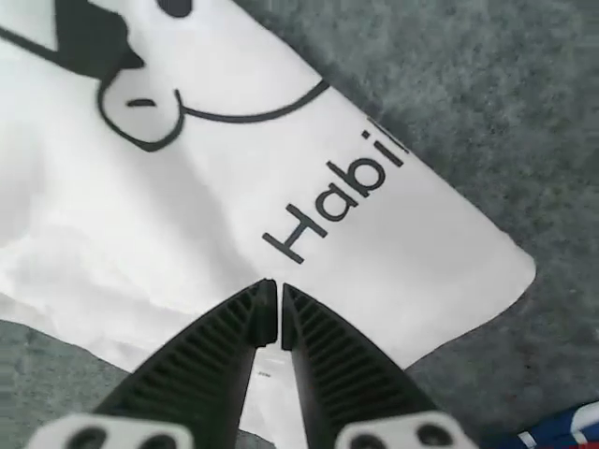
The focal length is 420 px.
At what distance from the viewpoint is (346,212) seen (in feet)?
0.530

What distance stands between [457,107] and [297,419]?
0.510ft

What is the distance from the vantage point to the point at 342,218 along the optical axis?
0.533ft

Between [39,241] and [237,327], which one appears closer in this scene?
[237,327]

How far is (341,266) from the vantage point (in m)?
0.170

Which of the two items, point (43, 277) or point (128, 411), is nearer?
point (128, 411)

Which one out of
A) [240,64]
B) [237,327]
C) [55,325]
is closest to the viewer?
[237,327]

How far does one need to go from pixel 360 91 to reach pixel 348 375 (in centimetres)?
9.8

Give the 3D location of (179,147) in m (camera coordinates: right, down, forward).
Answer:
(-0.042, -0.027, 0.153)

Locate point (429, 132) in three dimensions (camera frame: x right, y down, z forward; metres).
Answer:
(0.048, -0.032, 0.154)

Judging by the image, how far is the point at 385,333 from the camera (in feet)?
0.594

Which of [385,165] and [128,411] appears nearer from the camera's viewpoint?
[128,411]

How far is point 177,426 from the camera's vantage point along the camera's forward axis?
0.075m

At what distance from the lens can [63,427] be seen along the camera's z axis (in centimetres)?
7.1

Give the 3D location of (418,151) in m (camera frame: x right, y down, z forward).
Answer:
(0.045, -0.026, 0.156)

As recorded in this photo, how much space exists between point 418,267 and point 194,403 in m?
0.113

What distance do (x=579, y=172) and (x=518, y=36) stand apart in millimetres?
57

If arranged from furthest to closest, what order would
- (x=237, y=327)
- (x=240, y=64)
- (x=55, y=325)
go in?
(x=55, y=325)
(x=240, y=64)
(x=237, y=327)

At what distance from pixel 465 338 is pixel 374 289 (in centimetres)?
5.0

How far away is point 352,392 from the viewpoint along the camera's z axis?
0.285 ft

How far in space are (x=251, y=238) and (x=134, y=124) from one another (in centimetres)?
5.9

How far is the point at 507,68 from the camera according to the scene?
0.482ft

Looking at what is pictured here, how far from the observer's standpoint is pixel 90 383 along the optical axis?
0.656 ft
